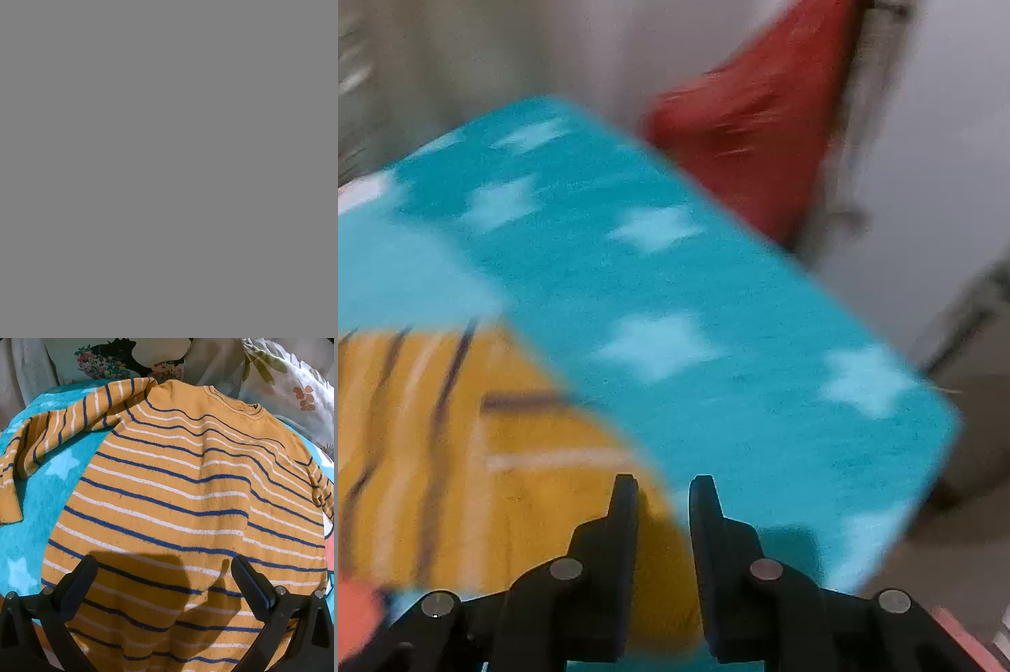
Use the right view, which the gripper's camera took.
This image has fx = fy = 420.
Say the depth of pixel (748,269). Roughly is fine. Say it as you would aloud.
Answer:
twenty-three centimetres
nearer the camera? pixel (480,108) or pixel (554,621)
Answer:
pixel (554,621)
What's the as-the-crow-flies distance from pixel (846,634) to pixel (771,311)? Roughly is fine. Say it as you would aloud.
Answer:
seventeen centimetres
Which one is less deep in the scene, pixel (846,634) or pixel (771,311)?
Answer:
pixel (846,634)
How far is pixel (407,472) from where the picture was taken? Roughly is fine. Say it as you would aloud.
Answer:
fourteen centimetres
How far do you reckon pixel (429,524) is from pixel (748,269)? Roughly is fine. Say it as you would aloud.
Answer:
twenty centimetres
